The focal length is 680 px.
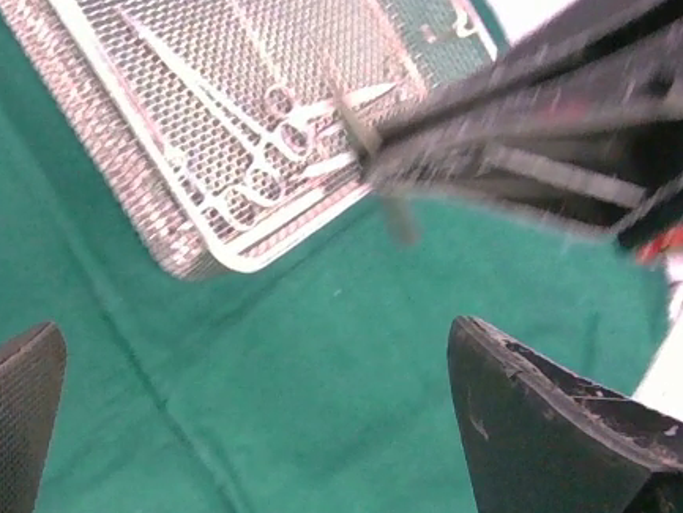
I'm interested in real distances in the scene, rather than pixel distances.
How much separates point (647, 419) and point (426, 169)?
119 mm

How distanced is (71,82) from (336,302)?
0.229 m

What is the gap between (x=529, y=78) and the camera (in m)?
0.186

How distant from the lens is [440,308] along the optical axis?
0.549 metres

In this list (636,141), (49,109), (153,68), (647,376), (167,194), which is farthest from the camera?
(647,376)

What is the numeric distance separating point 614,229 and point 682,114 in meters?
0.048

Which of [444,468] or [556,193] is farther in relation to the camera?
[444,468]

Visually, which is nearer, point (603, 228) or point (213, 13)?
point (603, 228)

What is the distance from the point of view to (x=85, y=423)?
34.6 cm

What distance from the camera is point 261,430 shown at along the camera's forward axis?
0.415 m

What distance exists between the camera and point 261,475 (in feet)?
1.334

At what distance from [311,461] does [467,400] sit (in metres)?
0.312

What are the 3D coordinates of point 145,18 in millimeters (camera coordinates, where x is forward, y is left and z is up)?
(437, 130, 158)

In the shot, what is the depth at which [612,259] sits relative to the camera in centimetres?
74.2

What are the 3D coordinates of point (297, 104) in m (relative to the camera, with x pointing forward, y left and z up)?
(0.503, 0.034, 0.112)

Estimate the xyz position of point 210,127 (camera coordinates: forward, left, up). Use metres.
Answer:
(0.445, 0.088, 0.086)

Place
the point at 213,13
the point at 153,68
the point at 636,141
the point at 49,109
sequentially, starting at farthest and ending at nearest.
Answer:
the point at 213,13
the point at 153,68
the point at 49,109
the point at 636,141

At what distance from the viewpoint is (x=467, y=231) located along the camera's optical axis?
599mm

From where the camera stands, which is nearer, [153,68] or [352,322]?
[153,68]

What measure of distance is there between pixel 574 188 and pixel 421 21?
42.8 cm

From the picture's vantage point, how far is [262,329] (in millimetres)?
435

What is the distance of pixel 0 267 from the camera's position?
338mm

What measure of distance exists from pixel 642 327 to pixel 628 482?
0.711m
